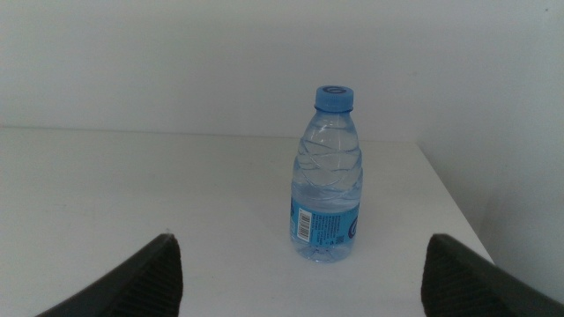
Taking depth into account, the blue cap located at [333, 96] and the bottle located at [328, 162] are 57 mm apart.
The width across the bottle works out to 61 mm.
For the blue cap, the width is 30 mm.
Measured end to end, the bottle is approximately 164 mm.
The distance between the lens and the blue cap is 326 mm.
